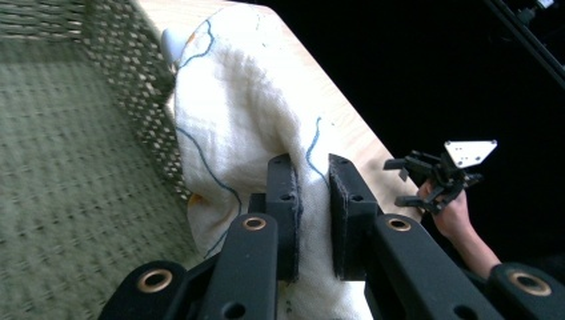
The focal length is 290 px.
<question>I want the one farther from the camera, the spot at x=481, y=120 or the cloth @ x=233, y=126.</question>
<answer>spot at x=481, y=120</answer>
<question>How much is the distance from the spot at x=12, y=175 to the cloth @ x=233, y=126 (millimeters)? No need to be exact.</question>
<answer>222</answer>
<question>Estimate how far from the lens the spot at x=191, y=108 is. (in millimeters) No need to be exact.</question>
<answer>114</answer>
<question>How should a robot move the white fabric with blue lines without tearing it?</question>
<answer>Grip firmly and lift gently</answer>
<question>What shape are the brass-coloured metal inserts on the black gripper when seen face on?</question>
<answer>Round</answer>
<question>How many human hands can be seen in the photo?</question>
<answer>One</answer>
